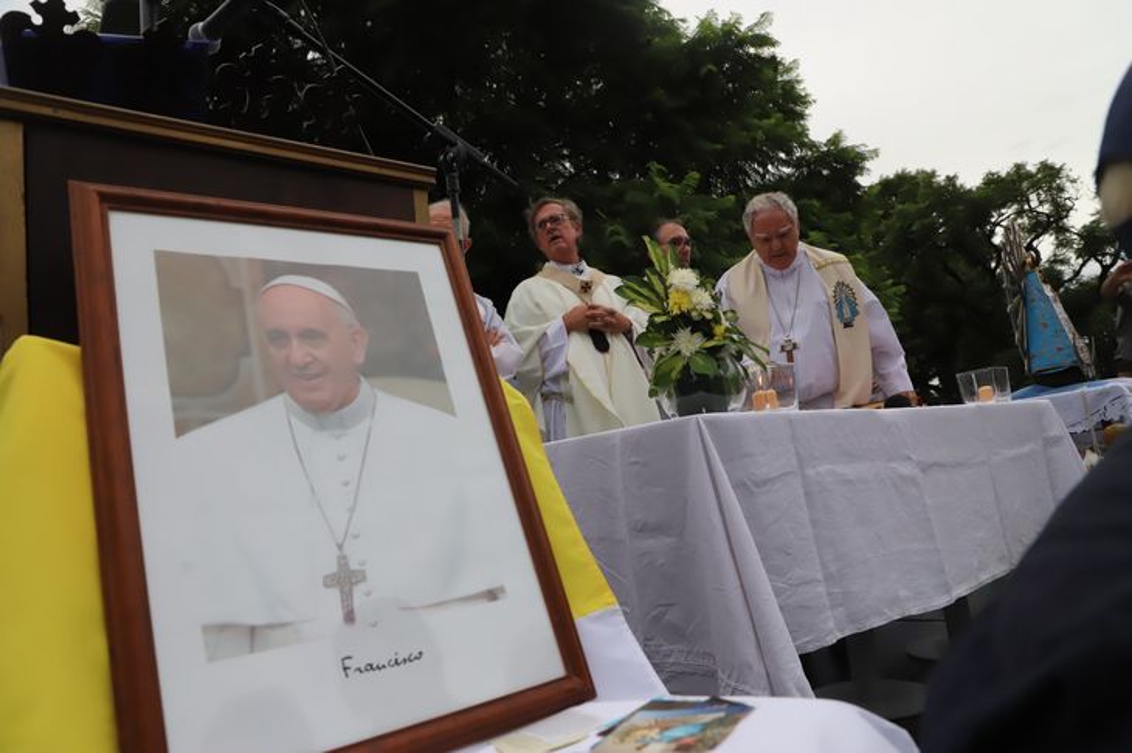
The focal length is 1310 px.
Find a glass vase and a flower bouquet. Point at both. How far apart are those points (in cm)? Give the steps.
Glass vase: at (707, 391), depth ≈ 355.2 cm
Flower bouquet: at (689, 336), depth ≈ 360.5 cm
Difference in the image plane ≈ 15.5 cm
Depth difference = 360.5 - 355.2 = 5.3 cm
Straight-line distance = √(difference in the image plane² + depth difference²) = √(15.5² + 5.3²) = 16.4 cm
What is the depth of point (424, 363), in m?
1.962
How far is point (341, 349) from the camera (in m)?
1.896
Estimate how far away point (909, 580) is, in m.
3.442
